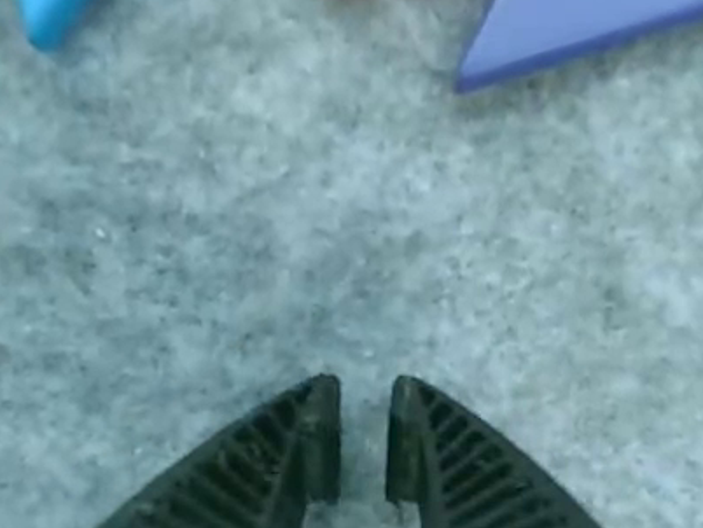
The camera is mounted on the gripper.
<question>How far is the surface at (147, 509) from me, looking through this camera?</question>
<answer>The depth is 9.2 cm.</answer>
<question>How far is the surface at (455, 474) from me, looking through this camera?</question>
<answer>The depth is 10.0 cm.</answer>
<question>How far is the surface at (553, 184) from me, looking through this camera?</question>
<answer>The depth is 12.1 cm.</answer>
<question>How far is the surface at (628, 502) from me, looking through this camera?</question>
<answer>The depth is 11.9 cm.</answer>
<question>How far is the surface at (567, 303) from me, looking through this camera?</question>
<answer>The depth is 12.0 cm.</answer>
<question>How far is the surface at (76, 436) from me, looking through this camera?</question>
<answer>The depth is 12.4 cm.</answer>
